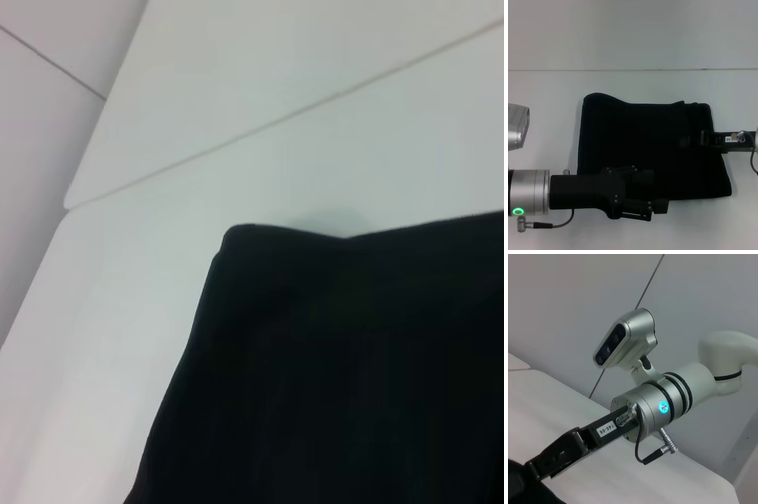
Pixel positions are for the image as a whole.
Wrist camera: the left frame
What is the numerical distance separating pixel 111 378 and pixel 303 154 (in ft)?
0.71

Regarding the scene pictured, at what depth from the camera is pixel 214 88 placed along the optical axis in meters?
0.58

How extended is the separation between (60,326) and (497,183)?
436mm

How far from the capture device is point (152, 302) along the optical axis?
0.48 metres

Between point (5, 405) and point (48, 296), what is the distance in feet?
0.37

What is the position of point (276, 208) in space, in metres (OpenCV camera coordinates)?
(0.016, -0.028, 0.413)

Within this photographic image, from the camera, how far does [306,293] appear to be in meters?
0.34

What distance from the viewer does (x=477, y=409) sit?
9.21 inches

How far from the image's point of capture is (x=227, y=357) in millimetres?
355

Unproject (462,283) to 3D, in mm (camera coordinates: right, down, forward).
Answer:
(89, 14, 267)

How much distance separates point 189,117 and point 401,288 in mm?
358

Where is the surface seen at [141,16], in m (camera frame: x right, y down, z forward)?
(-0.154, -0.328, 0.901)

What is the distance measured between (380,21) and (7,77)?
521mm

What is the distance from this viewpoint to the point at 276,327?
0.34m

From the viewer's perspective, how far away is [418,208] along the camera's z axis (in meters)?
0.32

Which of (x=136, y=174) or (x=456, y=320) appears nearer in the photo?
(x=456, y=320)

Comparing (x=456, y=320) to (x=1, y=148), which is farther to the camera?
(x=1, y=148)

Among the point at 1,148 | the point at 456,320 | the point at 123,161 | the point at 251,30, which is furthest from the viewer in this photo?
the point at 1,148

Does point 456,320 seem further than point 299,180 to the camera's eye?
No

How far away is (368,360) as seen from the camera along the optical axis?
0.940ft

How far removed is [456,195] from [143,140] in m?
0.42

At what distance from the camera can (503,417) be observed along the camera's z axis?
0.22 meters

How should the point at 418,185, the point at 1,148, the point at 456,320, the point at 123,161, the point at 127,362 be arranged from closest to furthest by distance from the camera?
1. the point at 456,320
2. the point at 418,185
3. the point at 127,362
4. the point at 123,161
5. the point at 1,148
